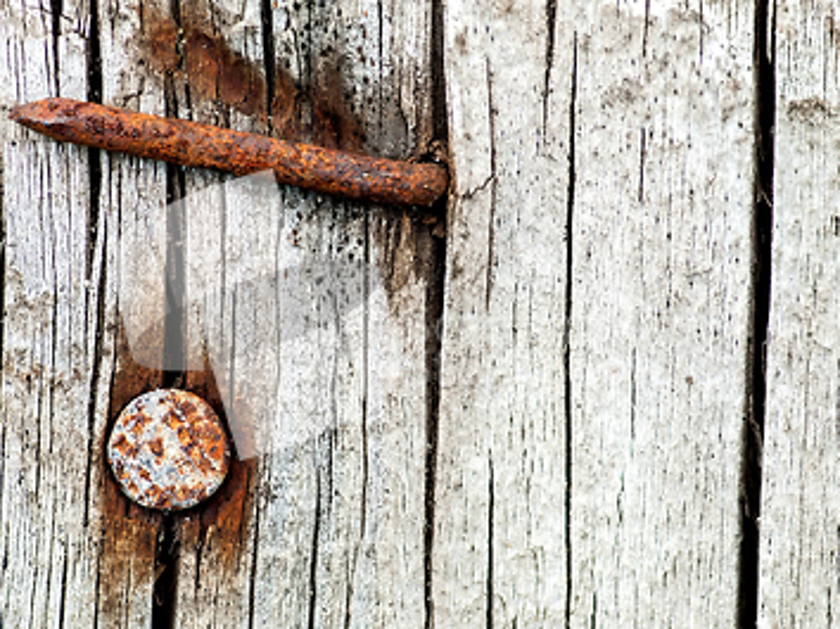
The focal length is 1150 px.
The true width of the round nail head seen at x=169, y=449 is 1.2 cm.
